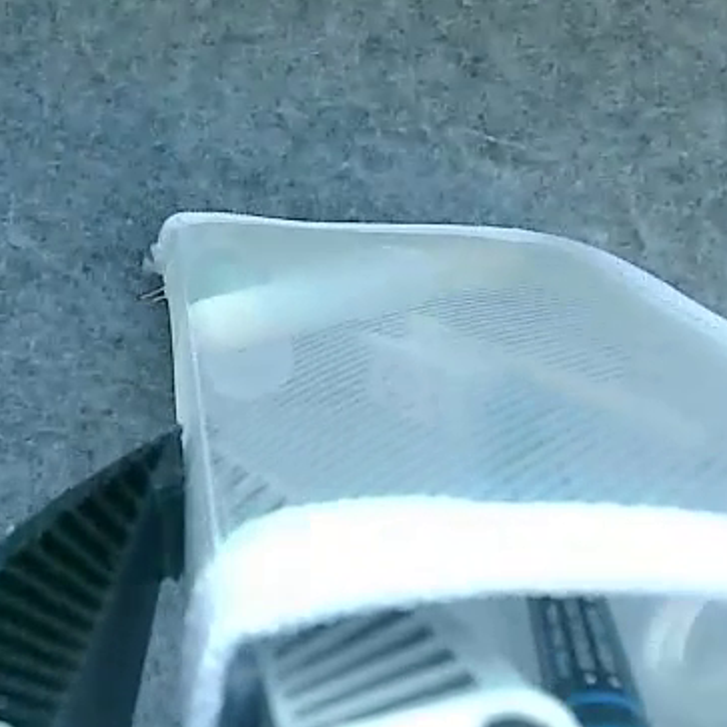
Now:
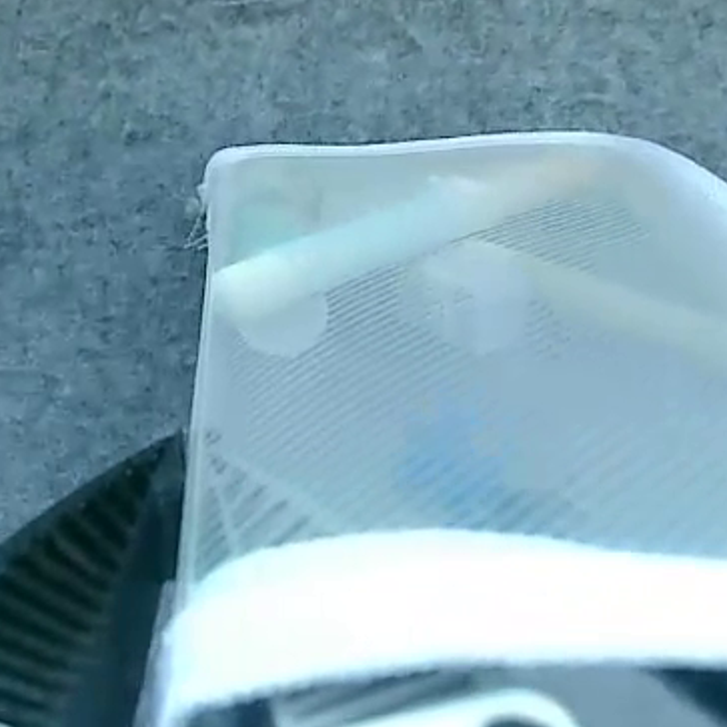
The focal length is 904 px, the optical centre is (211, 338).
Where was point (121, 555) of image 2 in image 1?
on the gripper
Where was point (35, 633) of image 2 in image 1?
on the gripper
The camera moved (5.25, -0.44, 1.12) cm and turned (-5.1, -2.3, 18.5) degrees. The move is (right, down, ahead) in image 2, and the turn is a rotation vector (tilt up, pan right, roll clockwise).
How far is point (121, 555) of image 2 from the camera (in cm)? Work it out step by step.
Match in image 1: it moves with the camera, so can't triangulate
Estimated depth ≈ 10.8 cm
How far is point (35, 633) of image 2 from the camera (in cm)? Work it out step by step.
Match in image 1: it moves with the camera, so can't triangulate
Estimated depth ≈ 9.2 cm
